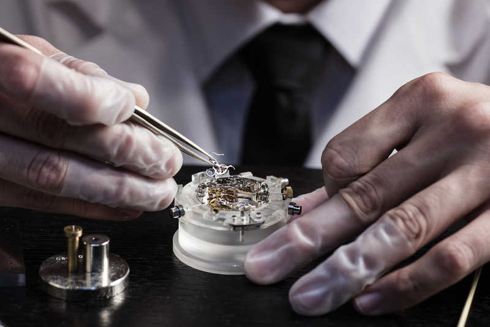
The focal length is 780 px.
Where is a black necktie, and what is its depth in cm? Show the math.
Position in the image: (282, 94)
Edges: (272, 164), (291, 25)
Size in the image = √((291 - 272)² + (164 - 25)²) = 140 px
True size ≈ 11.5 cm
Distance from the camera = focal length · true size / size in the image = 780 · 11.5 / 140 = 64.1 cm
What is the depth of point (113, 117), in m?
0.364
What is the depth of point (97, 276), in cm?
35.9
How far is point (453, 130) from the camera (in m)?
0.387
